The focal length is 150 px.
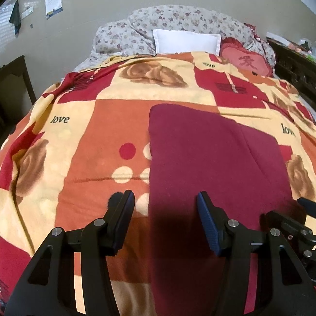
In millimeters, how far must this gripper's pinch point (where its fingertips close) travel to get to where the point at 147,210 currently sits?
63

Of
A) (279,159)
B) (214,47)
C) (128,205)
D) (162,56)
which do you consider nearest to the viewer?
(128,205)

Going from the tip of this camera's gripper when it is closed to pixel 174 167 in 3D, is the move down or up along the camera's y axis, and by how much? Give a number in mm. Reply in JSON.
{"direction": "up", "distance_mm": 26}

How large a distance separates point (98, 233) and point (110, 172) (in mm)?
149

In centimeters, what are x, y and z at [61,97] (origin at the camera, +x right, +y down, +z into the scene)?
(-25.4, -15.7, 30.7)

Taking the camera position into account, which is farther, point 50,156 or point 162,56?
point 162,56

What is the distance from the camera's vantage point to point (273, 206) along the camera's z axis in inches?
4.61

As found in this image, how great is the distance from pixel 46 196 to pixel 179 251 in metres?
0.197

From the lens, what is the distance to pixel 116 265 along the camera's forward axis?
0.444 feet

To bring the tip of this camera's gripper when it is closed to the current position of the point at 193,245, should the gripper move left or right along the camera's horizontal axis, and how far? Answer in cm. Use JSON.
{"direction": "right", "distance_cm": 2.2}

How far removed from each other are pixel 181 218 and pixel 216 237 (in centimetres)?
5.4

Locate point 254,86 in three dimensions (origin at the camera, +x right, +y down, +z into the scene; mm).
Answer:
(364, -277, 434)

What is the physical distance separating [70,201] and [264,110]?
0.413m

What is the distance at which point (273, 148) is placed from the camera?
6.49 inches

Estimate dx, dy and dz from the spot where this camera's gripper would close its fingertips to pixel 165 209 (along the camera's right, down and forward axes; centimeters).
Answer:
(0.1, 0.9, -0.5)

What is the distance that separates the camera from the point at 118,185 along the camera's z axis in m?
0.201

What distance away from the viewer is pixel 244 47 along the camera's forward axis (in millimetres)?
698

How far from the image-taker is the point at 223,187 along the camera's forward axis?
132 mm

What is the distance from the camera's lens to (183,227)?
114 millimetres

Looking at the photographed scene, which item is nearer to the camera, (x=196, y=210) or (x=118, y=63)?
(x=196, y=210)

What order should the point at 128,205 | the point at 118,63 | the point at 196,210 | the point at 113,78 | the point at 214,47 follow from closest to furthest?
the point at 128,205
the point at 196,210
the point at 113,78
the point at 118,63
the point at 214,47

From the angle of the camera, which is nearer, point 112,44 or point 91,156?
point 91,156

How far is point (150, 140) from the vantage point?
17.5 cm

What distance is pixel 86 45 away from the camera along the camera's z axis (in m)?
0.910

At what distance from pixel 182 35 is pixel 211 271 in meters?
0.981

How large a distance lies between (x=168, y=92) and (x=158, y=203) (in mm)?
240

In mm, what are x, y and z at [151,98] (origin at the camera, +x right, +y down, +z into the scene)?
(-14, -120, 285)
